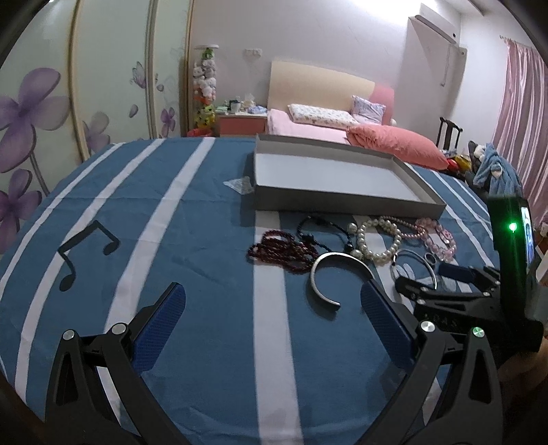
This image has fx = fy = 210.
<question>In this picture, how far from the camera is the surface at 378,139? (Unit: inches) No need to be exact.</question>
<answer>45 in</answer>
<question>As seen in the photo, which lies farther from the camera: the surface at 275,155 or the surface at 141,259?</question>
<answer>the surface at 275,155</answer>
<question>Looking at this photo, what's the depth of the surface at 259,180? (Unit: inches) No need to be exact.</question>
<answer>12 in</answer>
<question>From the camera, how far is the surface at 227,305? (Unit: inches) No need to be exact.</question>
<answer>6 in</answer>
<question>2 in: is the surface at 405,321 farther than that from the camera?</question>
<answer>yes</answer>
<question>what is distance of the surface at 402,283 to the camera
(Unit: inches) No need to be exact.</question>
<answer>7 in</answer>
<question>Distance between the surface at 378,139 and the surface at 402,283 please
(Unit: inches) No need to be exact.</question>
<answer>50 in</answer>
